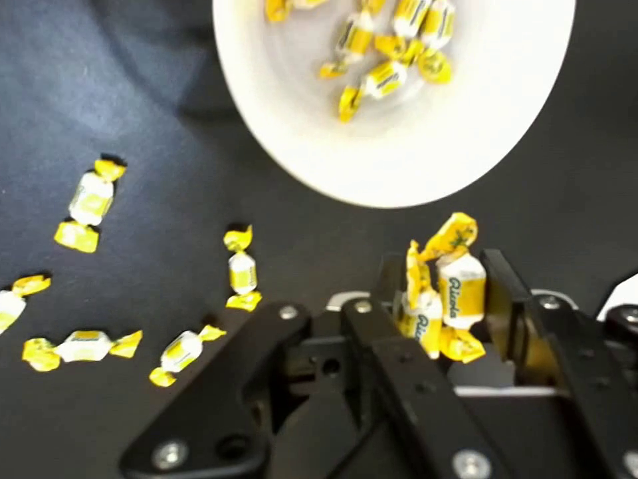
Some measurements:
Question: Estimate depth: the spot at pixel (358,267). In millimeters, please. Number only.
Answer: 345

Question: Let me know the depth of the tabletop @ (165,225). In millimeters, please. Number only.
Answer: 297

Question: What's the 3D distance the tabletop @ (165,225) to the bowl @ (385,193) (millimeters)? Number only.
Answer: 137

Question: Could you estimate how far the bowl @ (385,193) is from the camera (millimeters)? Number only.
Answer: 239

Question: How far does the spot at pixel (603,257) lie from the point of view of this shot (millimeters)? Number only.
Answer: 402

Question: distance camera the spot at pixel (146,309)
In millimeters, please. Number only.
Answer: 317

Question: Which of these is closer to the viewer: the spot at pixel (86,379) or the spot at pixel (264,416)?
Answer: spot at pixel (264,416)

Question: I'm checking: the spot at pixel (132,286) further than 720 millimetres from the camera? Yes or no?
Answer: No

